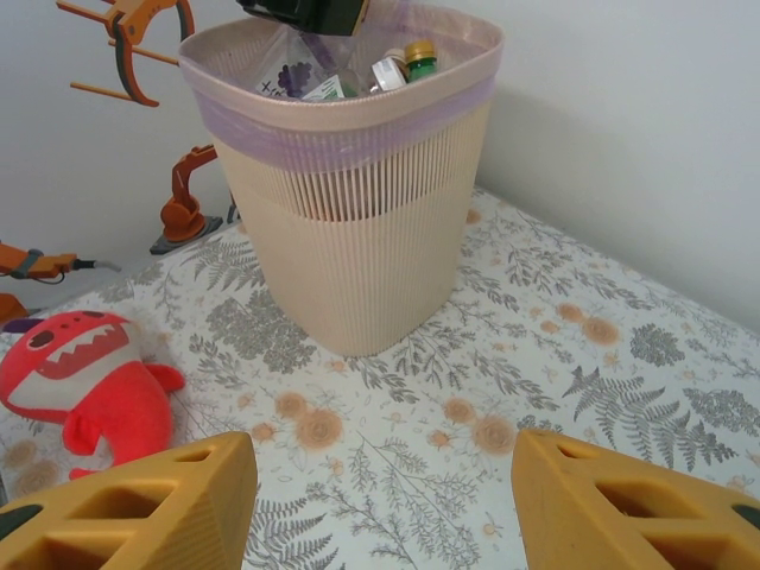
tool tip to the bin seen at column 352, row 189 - 11.6 inches
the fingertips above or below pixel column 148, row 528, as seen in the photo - Above
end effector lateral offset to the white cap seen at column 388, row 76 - Right: 0.2 inches
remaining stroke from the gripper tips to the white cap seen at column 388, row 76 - 14.2 inches
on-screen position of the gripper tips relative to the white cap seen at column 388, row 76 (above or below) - Below
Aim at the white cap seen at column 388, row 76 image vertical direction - Up
